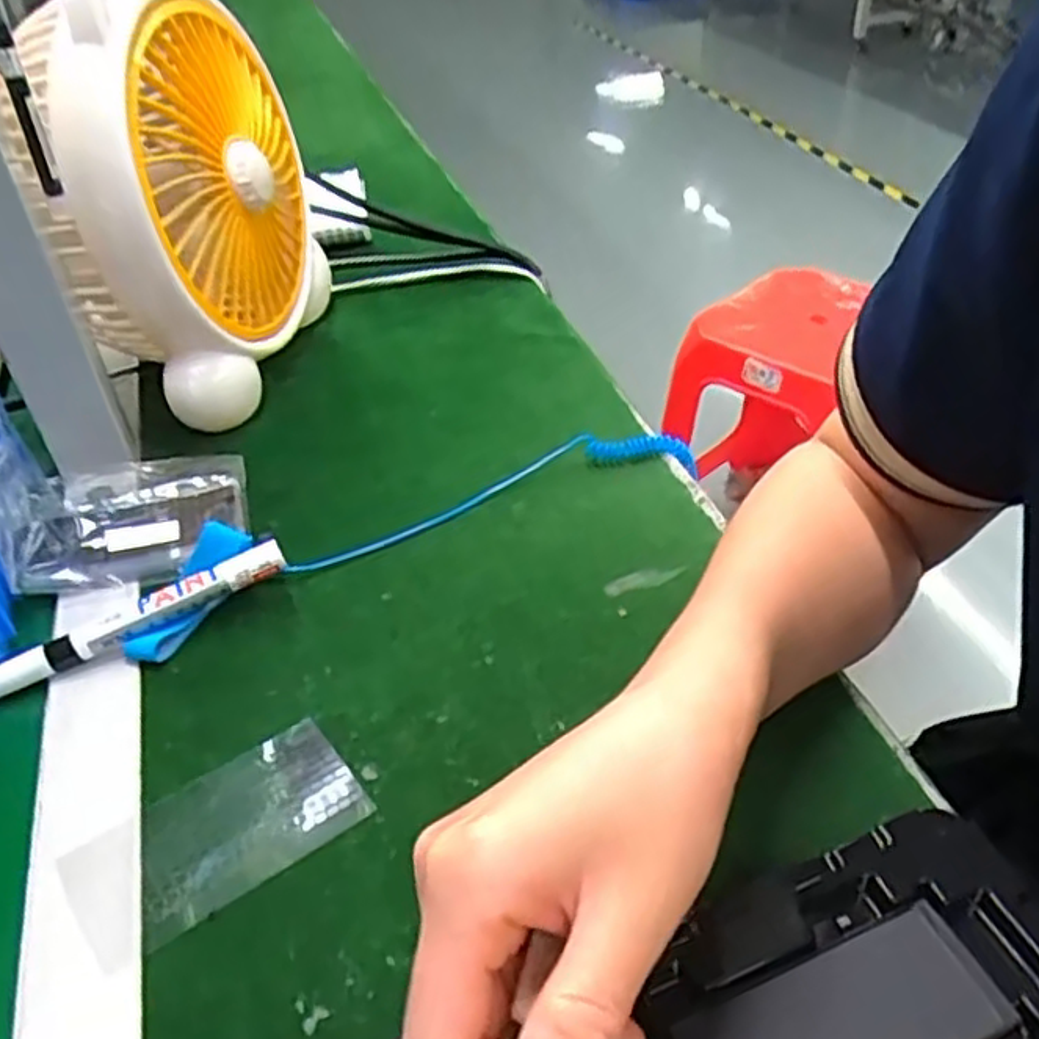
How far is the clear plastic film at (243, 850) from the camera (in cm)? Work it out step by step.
Endpoints: (141, 945), (373, 801)
Actual size ≈ 10.6 cm
Size in pixels = √((373 - 141)² + (945 - 801)²) = 273 px
Focal length ≈ 900 px
Depth = focal length · actual size / size in pixels = 900 · 10.6 / 273 = 34.9 cm
